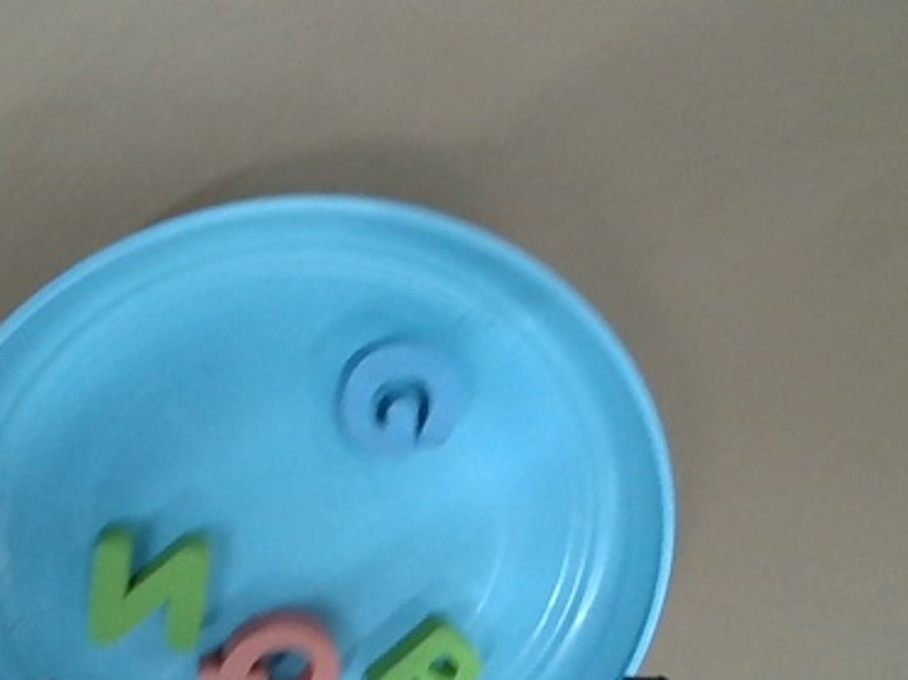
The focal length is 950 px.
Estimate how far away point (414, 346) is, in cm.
24.8
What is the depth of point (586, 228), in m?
0.256
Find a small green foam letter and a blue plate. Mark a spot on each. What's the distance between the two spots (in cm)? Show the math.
Small green foam letter: pixel (172, 583), depth ≈ 24.8 cm
Blue plate: pixel (172, 392), depth ≈ 24.1 cm
Gap across the image ≈ 5.0 cm
Depth gap = 24.8 - 24.1 = 0.7 cm
Straight-line distance = sqrt(gap across the image^2 + depth gap^2) = sqrt(5.0^2 + 0.7^2) = 5.0 cm
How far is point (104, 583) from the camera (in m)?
0.245
